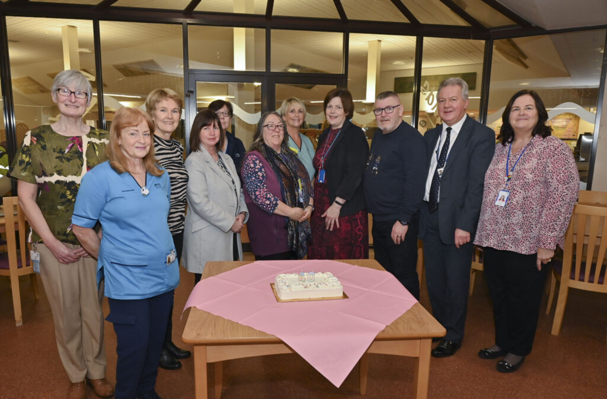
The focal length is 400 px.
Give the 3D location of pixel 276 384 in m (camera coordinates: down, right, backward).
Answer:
(1.08, -0.16, -2.33)

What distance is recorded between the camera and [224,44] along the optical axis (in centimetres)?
505

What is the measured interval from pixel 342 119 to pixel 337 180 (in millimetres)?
440

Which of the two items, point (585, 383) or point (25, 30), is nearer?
point (585, 383)

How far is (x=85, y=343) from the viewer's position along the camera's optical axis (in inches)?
84.9

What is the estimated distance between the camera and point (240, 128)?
5.20 meters

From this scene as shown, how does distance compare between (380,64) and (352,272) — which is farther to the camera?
(380,64)

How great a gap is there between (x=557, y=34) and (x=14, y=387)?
251 inches

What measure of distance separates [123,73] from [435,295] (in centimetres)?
443

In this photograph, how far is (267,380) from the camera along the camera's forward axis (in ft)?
7.80

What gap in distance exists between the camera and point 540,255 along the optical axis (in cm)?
231

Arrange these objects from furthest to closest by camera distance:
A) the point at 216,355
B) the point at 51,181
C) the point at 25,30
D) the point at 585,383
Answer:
1. the point at 25,30
2. the point at 585,383
3. the point at 51,181
4. the point at 216,355

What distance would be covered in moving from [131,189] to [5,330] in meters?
2.24

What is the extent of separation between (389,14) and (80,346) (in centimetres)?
499

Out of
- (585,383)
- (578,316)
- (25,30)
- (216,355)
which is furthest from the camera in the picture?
(25,30)

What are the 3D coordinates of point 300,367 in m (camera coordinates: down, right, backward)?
(1.05, -0.02, -2.52)

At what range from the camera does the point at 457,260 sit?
263 cm

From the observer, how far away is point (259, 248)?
2.63 metres

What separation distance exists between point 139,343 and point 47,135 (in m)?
1.08

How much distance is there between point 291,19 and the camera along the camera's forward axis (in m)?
5.09

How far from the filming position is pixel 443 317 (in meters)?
2.81

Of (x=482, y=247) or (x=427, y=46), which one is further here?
(x=427, y=46)

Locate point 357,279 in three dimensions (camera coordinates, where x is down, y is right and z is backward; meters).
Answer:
(0.37, 0.25, -1.85)
